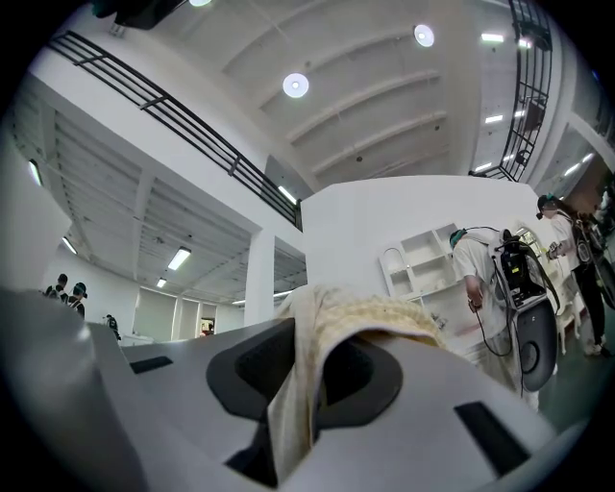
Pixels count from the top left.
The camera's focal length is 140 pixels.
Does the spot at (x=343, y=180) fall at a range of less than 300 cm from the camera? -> no
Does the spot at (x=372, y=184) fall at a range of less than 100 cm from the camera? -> no
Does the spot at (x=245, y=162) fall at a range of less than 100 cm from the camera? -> no
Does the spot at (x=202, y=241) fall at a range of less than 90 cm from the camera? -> no
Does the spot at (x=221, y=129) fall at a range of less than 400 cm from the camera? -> yes
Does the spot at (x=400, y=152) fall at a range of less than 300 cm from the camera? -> no
